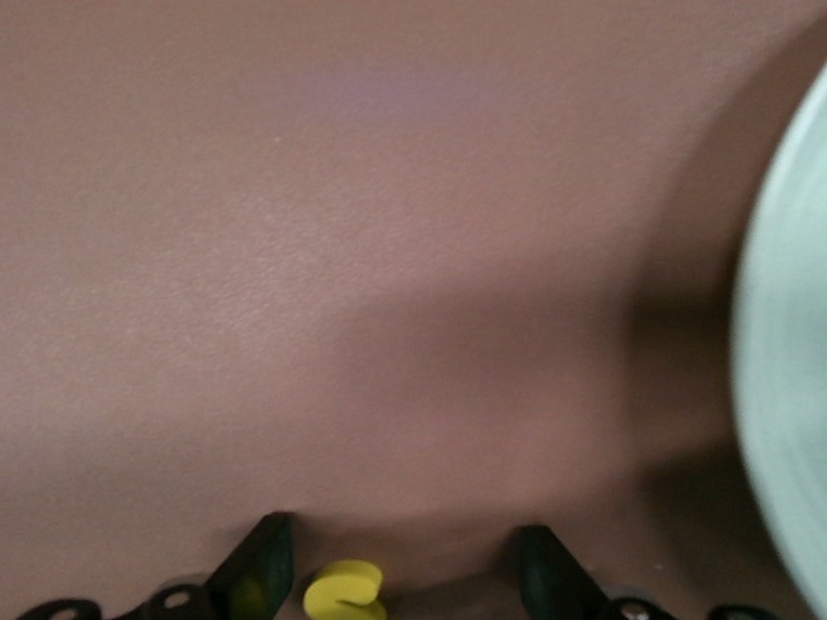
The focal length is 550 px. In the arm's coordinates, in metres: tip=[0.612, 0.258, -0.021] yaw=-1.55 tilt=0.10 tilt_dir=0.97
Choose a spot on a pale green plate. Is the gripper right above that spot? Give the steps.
Pale green plate: at (816, 290)
Spot straight below the gripper: (410, 541)
Error right in the image ≈ 0.099 m
Error up in the image ≈ 0.073 m
Image right, in the arm's axes = (cos(yaw), sin(yaw)) = (cos(-1.55), sin(-1.55)) = (0.021, -1.000)
Image up, in the arm's axes = (-sin(yaw), cos(yaw)) = (1.000, 0.021)
Move = error right · image right + error up · image up = 0.099 · (0.021, -1.000) + 0.073 · (1.000, 0.021) = (0.075, -0.097) m
Goal = tip + move = (0.612, 0.258) + (0.075, -0.097) = (0.687, 0.161) m
Distance to move = √(0.075² + (-0.097)²) = 0.123 m
Lined up (within 0.02 m)? 0.123 ≥ 0.02, so no
